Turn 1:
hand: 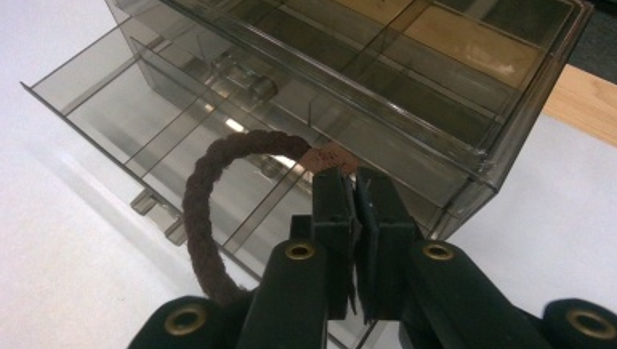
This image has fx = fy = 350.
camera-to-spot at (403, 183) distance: 0.155 m
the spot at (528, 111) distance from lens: 0.134 m
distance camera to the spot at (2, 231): 0.216 m
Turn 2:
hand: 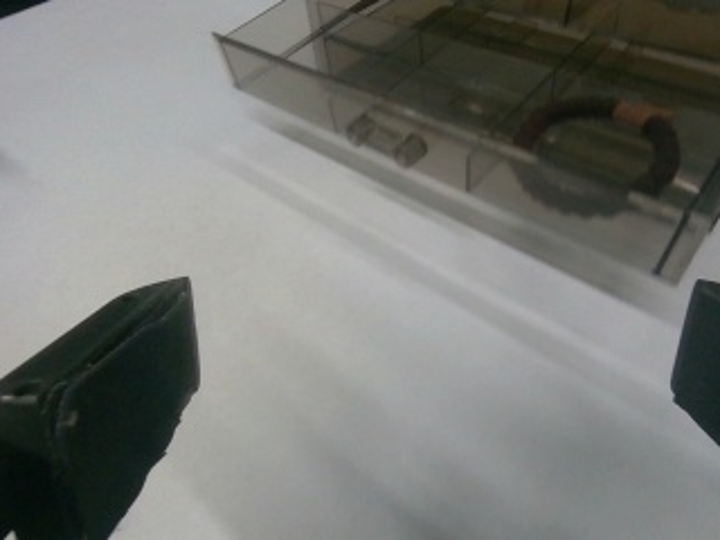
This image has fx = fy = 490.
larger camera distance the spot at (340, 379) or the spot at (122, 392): the spot at (340, 379)
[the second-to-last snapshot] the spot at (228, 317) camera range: 0.060 m
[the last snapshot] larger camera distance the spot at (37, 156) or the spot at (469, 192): the spot at (37, 156)
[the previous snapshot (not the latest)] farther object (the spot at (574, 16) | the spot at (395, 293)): the spot at (574, 16)
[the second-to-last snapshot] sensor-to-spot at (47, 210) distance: 0.223 m
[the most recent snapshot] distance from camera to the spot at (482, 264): 0.208 m
